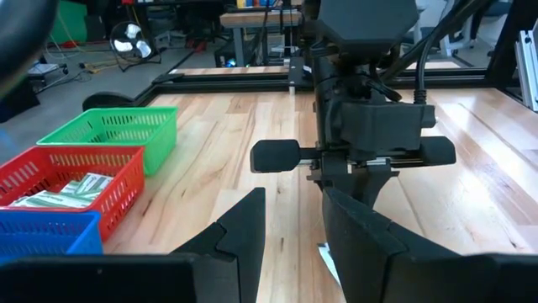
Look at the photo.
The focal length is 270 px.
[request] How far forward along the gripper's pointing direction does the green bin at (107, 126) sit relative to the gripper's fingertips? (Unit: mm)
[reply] Around 332mm
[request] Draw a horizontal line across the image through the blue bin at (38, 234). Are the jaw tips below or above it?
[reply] Above
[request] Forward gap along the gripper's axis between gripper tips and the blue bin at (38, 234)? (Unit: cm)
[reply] Around 11.3cm
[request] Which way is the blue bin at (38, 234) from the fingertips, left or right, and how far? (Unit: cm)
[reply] 22.7cm left
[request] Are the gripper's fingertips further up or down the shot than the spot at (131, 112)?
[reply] Down
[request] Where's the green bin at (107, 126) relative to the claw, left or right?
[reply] Left
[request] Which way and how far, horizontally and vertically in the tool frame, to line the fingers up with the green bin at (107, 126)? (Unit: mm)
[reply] 278mm left, 53mm down
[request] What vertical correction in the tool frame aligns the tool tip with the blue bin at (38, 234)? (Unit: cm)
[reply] 10.0cm down
